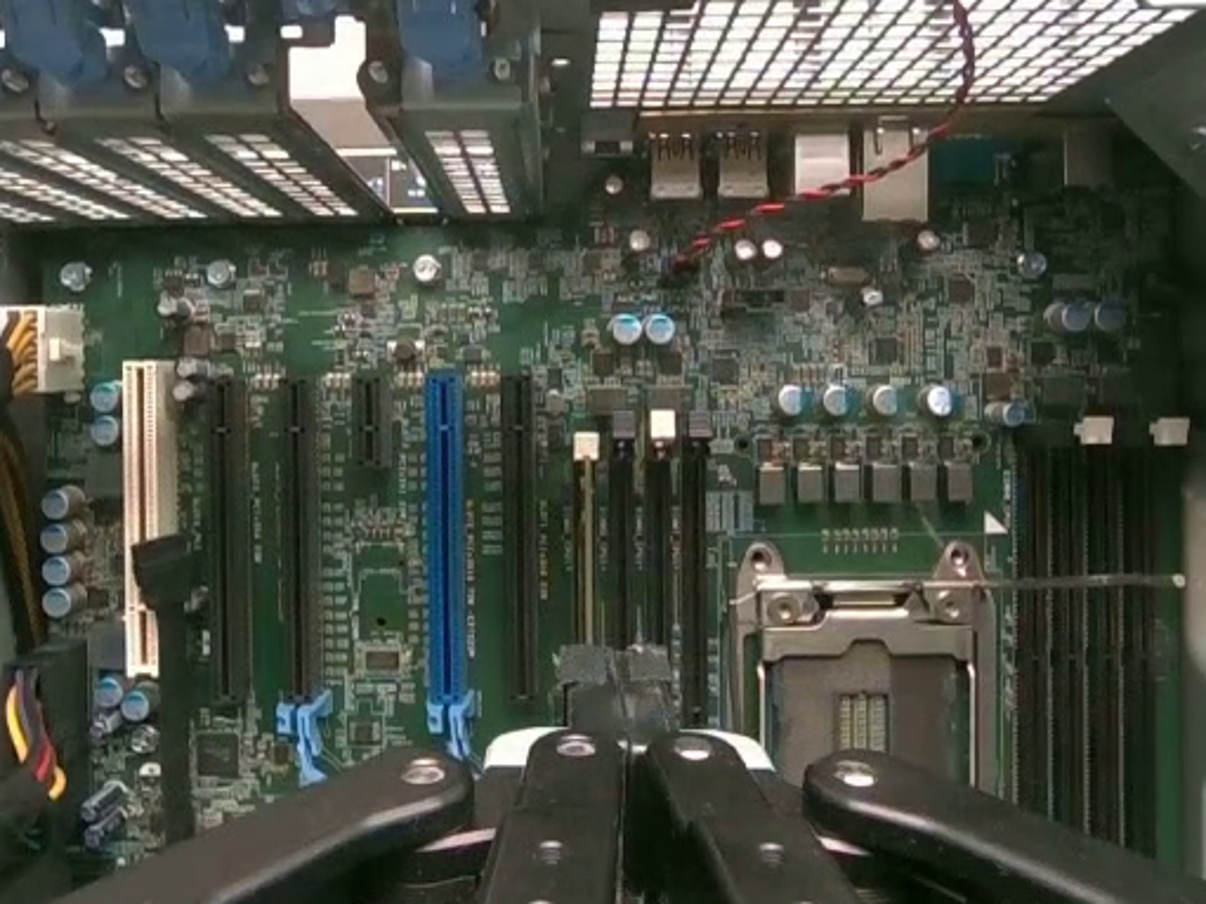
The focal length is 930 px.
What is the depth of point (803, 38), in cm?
18.4
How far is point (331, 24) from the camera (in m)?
0.15
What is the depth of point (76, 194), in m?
0.22
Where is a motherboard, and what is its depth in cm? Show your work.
Position in the image: (848, 463)
Endpoints: (45, 507), (1169, 498)
Size in the image = sqrt((1169 - 45)^2 + (507 - 498)^2) = 1124 px
Physical size ≈ 31.8 cm
Depth = focal length * physical size / size in the image = 930 * 31.8 / 1124 = 26.3 cm
